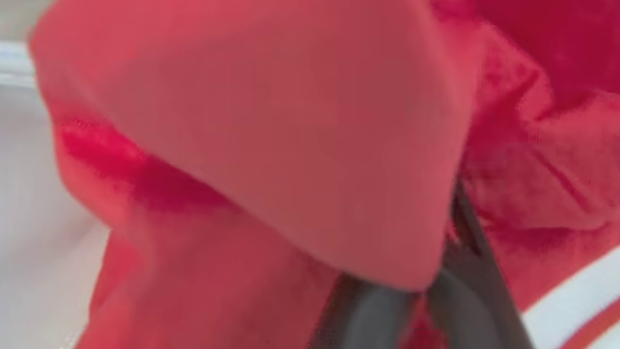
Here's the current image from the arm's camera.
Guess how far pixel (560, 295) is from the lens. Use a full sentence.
Pixel (560, 295) lies at roughly 0.095 meters from the camera.
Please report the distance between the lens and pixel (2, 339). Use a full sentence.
From the look of it, pixel (2, 339) is 0.136 meters from the camera.
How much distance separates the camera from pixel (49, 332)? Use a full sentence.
The estimated depth of pixel (49, 332) from the camera is 0.143 meters.
